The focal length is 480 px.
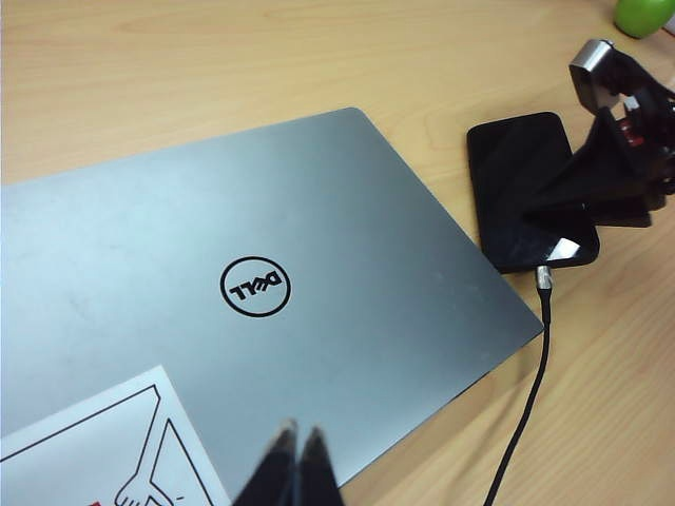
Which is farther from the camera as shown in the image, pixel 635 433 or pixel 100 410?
pixel 635 433

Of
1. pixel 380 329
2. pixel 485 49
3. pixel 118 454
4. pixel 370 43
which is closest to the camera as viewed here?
pixel 118 454

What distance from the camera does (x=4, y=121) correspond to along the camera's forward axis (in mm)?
310

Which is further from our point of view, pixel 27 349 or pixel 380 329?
pixel 380 329

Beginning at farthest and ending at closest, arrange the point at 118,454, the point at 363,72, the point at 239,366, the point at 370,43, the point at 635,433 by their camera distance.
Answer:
the point at 370,43 > the point at 363,72 > the point at 635,433 > the point at 239,366 > the point at 118,454

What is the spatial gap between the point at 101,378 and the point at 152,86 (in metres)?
0.238

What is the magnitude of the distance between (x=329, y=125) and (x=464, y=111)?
176mm

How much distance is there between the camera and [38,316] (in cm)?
22.9

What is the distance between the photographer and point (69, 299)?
0.238 metres

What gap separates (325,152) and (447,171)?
0.402 ft

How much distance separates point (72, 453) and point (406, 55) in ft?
1.509

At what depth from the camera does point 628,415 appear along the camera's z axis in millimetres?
329

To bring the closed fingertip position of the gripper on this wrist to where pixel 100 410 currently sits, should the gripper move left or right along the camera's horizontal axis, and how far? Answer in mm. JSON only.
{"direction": "left", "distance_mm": 101}

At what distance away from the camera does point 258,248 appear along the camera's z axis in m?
0.289

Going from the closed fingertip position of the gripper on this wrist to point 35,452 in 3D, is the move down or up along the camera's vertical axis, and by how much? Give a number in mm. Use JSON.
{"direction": "down", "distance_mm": 45}

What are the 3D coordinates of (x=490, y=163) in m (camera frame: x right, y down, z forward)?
(0.125, -0.078, 0.414)

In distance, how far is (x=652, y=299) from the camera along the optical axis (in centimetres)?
40.5

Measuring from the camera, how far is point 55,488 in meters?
0.194

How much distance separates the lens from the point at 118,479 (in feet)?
0.666

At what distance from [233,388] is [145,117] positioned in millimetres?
218

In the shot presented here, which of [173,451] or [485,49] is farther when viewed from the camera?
[485,49]

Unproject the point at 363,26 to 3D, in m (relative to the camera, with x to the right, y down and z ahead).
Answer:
(0.018, -0.243, 0.513)

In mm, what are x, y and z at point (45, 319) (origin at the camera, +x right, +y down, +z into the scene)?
(-143, 31, 229)

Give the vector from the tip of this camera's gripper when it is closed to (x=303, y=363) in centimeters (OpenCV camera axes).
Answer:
(-1.4, 2.1, 16.3)

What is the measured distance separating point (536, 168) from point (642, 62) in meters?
0.450

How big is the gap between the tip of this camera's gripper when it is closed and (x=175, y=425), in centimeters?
15.0

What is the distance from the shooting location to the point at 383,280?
305 millimetres
